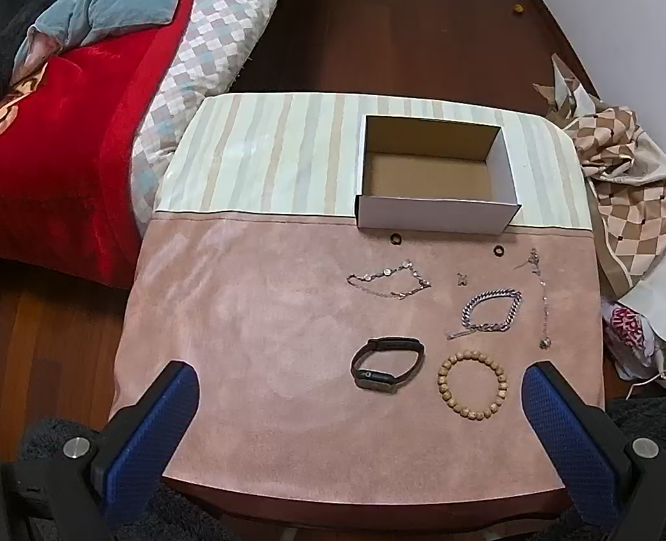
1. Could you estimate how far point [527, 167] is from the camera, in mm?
roughly 488mm
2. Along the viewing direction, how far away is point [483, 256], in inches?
roughly 17.4in
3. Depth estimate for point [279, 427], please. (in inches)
roughly 14.8in
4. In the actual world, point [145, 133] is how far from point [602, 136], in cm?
roughly 90.9cm
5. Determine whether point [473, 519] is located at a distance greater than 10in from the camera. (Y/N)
Y
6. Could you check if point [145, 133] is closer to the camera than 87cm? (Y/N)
Y
